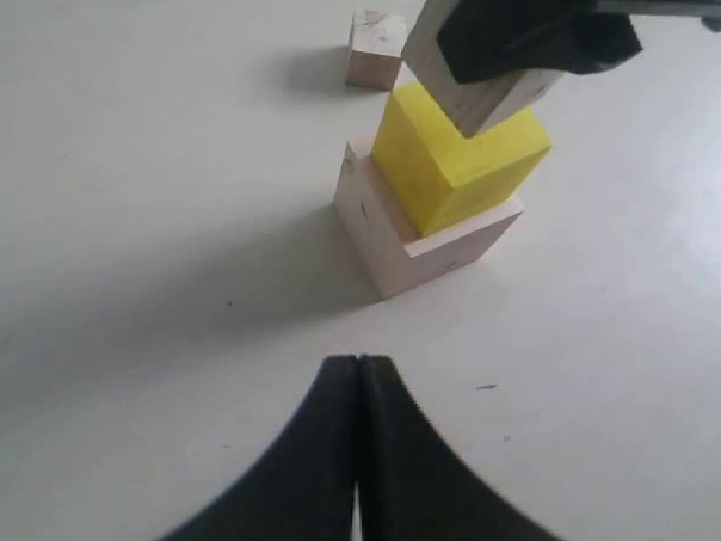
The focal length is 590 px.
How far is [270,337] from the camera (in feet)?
1.21

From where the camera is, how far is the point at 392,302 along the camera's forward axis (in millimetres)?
390

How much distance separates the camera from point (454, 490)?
0.07 m

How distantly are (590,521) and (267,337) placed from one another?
221mm

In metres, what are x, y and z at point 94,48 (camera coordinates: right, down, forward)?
(-0.194, -0.162, 0.425)

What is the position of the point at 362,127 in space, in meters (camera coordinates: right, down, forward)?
(0.001, -0.108, 0.437)

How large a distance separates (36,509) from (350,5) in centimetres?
41.2

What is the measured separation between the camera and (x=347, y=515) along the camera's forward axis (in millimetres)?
71

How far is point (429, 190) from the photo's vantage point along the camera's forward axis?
28.4cm

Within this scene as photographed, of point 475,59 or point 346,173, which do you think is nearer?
point 475,59

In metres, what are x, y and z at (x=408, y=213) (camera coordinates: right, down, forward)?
(0.026, -0.031, 0.317)

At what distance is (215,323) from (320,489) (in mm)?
306

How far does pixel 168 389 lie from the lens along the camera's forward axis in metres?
0.35

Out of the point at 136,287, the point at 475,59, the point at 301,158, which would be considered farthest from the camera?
the point at 301,158

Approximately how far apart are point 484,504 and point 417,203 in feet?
0.79

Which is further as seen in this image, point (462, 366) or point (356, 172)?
point (462, 366)

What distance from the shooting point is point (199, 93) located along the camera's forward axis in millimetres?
425

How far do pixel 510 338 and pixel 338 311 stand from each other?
0.12 metres

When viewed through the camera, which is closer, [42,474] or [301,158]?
[42,474]

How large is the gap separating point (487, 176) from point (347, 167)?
0.348 feet

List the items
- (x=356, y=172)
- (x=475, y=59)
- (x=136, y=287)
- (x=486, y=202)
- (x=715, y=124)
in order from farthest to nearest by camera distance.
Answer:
1. (x=715, y=124)
2. (x=136, y=287)
3. (x=356, y=172)
4. (x=486, y=202)
5. (x=475, y=59)

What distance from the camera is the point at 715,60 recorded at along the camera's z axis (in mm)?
516

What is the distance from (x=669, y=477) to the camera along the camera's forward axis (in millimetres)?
376
